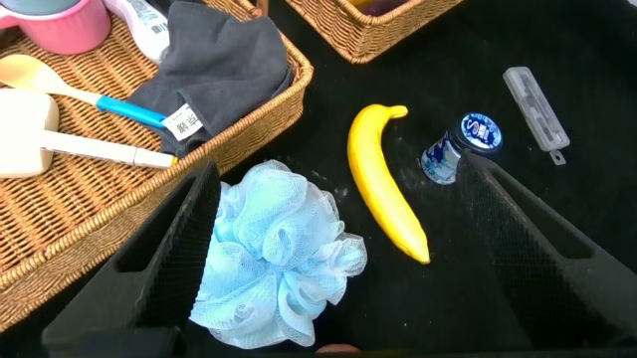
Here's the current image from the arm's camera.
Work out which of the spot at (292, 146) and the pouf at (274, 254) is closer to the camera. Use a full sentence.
When the spot at (292, 146) and the pouf at (274, 254) are compared by distance to the camera, the closer is the pouf at (274, 254).
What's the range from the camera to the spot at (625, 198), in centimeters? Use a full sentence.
The depth of the spot at (625, 198) is 40.6cm.
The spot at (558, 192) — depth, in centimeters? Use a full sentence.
The range from the camera to the spot at (558, 192) is 39.2cm.
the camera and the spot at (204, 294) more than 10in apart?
No.
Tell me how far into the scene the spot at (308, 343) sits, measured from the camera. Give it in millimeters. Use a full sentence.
The distance from the camera to the spot at (308, 343) is 212mm.
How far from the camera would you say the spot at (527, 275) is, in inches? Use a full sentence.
The spot at (527, 275) sits 3.3in from the camera.
